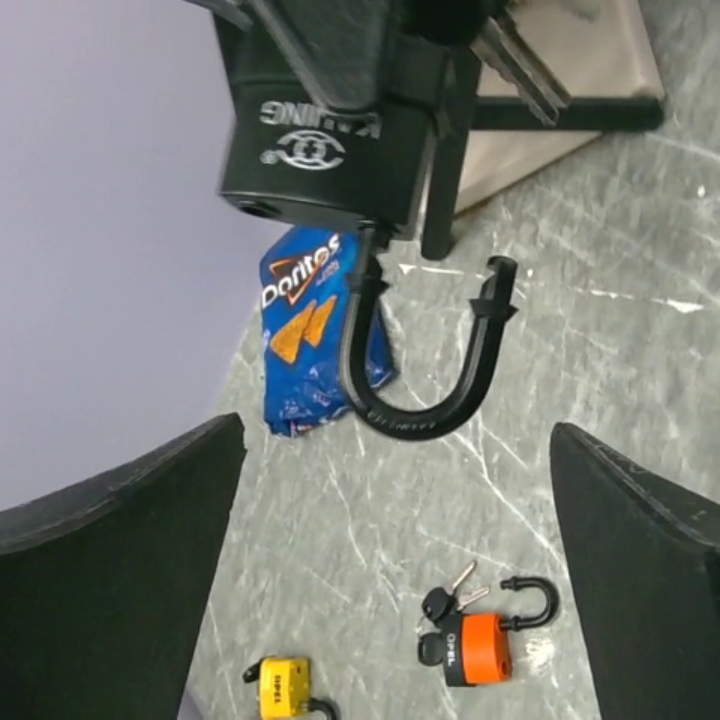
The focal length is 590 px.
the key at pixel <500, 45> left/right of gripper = right
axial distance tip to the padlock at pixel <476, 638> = 3 centimetres
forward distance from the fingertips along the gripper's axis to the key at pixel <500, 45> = 10 centimetres
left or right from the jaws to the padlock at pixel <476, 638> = right
